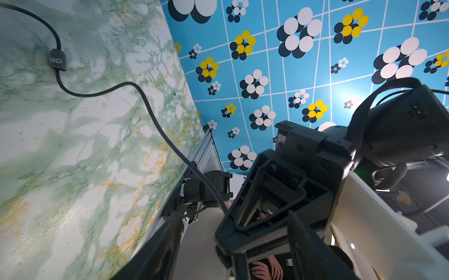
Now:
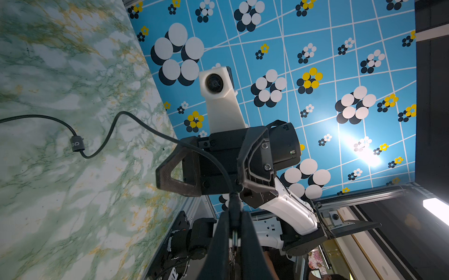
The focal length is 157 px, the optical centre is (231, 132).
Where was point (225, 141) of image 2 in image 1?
moved
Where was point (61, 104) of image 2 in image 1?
out of view
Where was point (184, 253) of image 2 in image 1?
[196, 200]
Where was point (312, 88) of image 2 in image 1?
[351, 37]
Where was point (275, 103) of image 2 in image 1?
[303, 54]
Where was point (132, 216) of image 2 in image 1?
[145, 157]
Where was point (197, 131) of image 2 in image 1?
[210, 81]
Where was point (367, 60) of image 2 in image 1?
[432, 1]
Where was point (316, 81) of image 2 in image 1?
[358, 27]
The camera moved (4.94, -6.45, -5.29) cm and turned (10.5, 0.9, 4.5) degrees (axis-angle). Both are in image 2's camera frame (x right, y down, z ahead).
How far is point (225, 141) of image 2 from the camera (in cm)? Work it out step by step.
Same point in image 1: it moved, so can't triangulate
Depth ≈ 19.2 cm
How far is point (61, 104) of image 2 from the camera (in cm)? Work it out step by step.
Same point in image 1: out of view, so can't triangulate
Depth ≈ 30.6 cm
